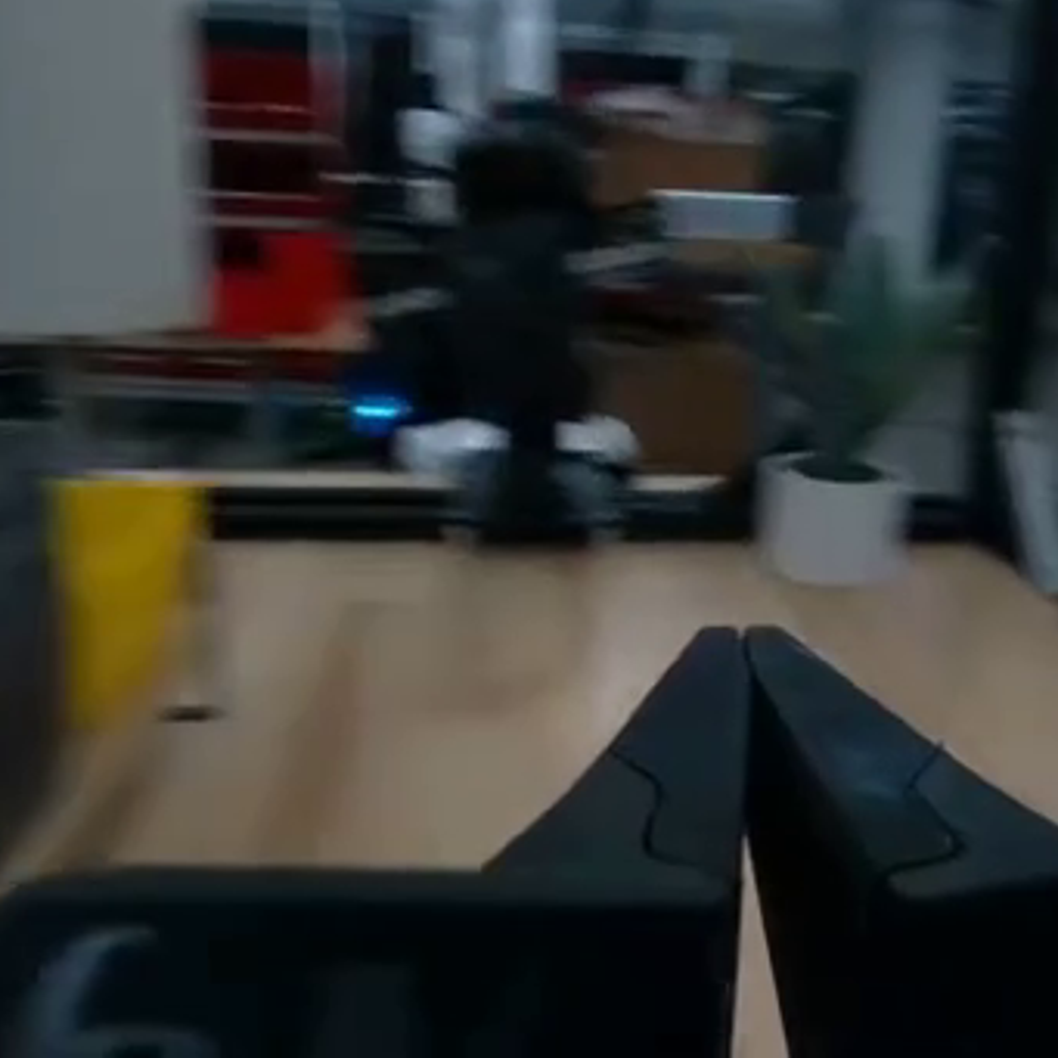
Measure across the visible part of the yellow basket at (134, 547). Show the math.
True span: about 10.2 cm
Edges: (130, 482), (130, 708)
Span in pixels = 708 - 482 = 226 px
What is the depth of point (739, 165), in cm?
218.4
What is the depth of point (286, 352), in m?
1.967
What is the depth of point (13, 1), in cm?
50.7
